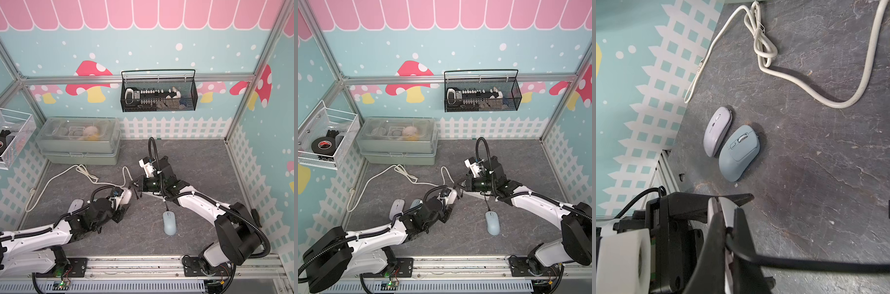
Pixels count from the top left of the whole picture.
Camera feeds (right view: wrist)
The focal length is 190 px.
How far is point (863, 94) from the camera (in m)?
0.22
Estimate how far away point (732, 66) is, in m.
0.46
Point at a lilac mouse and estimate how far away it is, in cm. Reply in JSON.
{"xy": [717, 131], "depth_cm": 41.3}
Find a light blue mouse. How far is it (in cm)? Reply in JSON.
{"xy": [739, 152], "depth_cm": 33.1}
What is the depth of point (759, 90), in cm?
36.6
